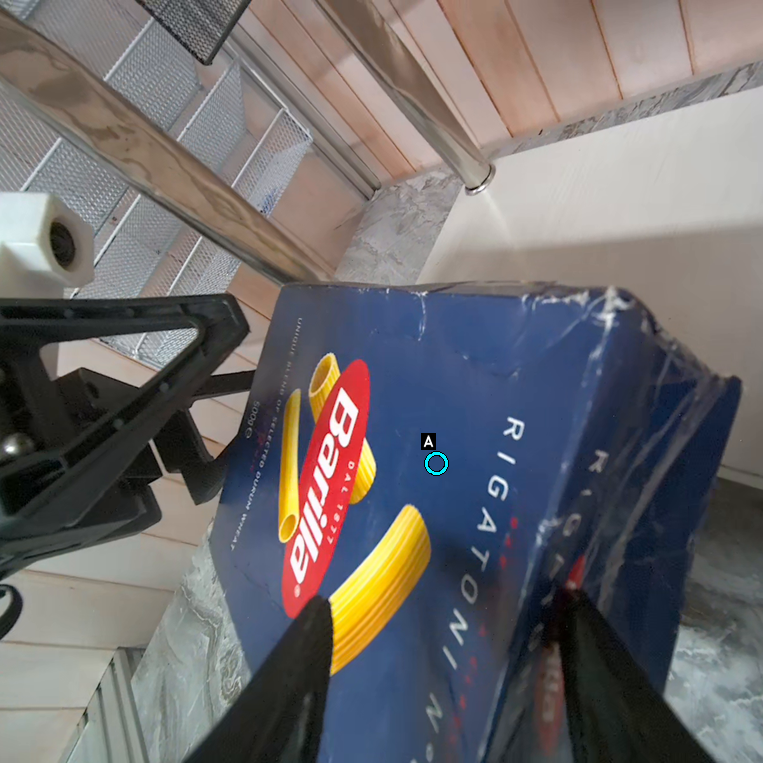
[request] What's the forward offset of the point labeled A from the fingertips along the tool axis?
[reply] 2.1 centimetres
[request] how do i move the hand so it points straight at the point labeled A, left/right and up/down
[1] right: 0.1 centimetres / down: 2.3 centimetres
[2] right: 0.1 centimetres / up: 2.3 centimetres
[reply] 2
